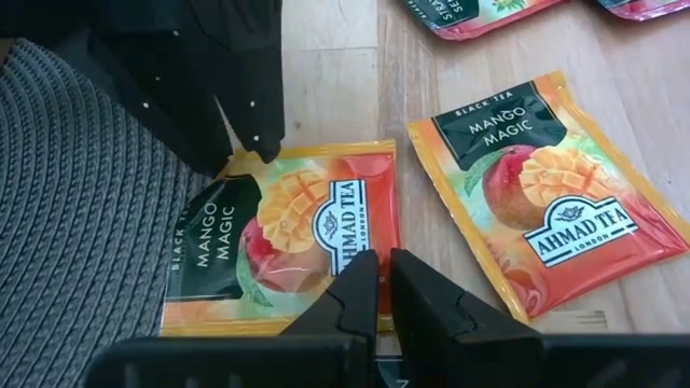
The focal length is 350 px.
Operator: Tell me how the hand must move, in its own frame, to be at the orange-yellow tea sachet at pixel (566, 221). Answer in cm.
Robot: Right: 6.1 centimeters, up: 0.9 centimeters and forward: 0.7 centimeters
